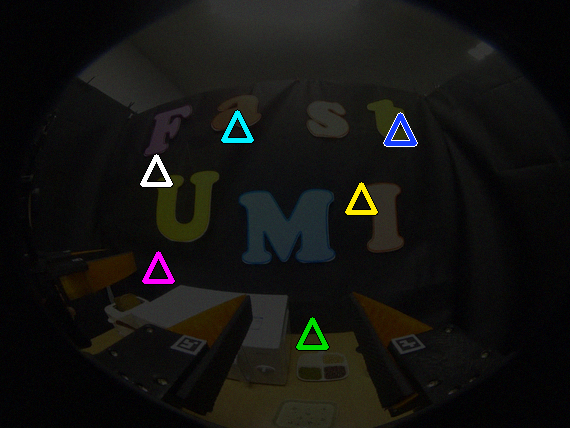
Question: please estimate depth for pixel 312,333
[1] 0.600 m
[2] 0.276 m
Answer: [1]

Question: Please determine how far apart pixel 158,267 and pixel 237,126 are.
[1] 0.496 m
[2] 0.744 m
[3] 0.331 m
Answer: [2]

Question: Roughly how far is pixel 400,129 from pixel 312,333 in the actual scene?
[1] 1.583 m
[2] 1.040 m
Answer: [2]

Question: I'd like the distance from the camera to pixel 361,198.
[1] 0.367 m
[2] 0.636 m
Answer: [2]

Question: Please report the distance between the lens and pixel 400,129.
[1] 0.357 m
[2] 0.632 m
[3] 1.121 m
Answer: [2]

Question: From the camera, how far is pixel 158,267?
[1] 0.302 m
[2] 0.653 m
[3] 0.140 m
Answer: [2]

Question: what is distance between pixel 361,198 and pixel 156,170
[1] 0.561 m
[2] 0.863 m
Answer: [2]

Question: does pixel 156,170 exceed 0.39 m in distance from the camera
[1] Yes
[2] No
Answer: [1]

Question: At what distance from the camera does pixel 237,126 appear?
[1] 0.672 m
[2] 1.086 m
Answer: [1]

